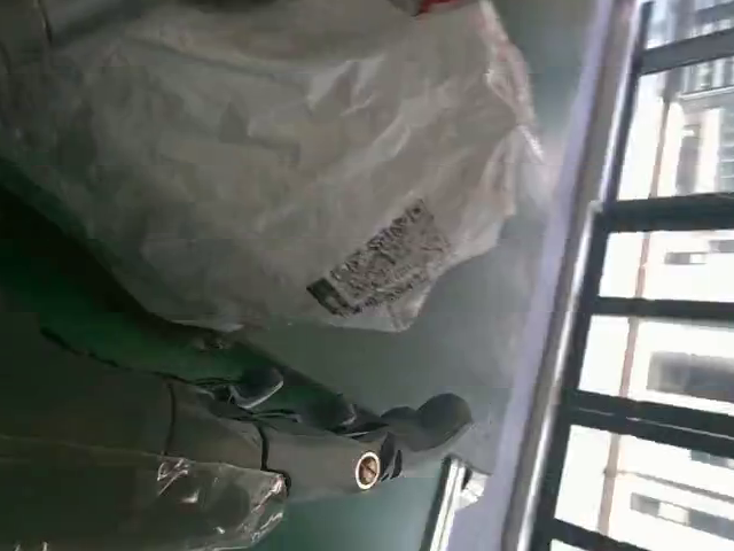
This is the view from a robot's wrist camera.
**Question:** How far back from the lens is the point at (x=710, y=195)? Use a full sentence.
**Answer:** The range from the camera to the point at (x=710, y=195) is 266 cm.

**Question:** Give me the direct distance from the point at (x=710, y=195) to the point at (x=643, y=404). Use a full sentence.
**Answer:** The point at (x=710, y=195) and the point at (x=643, y=404) sit about 116 cm from each other.

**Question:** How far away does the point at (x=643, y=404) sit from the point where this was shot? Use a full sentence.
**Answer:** From the viewpoint of this photo, the point at (x=643, y=404) is 235 cm away.

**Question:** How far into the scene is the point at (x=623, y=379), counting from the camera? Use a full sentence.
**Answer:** The point at (x=623, y=379) has a depth from the camera of 250 cm.

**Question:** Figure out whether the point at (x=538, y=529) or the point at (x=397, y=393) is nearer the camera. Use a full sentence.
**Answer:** Of the point at (x=397, y=393) and the point at (x=538, y=529), the one in front from the camera's view is the point at (x=397, y=393).

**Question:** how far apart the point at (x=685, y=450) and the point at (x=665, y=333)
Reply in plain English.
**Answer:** Straight-line distance, the point at (x=685, y=450) to the point at (x=665, y=333): 56 cm.

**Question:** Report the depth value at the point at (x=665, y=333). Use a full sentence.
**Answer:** Relative to the camera, the point at (x=665, y=333) sits at a depth of 250 cm.

